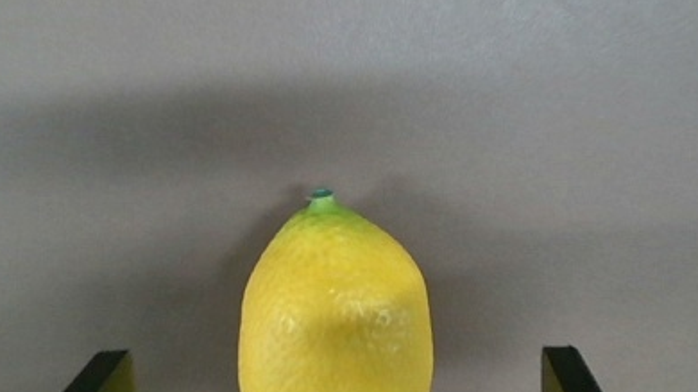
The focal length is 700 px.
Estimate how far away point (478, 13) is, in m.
0.240
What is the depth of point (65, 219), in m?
0.244
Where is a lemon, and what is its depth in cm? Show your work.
Pixel: (337, 342)
Opposite edges: (238, 331), (433, 345)
Size in pixels = √((433 - 238)² + (345 - 331)²) = 196 px
Real size ≈ 6.0 cm
Depth = focal length · real size / size in pixels = 700 · 6.0 / 196 = 21.4 cm
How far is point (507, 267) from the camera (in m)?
0.250
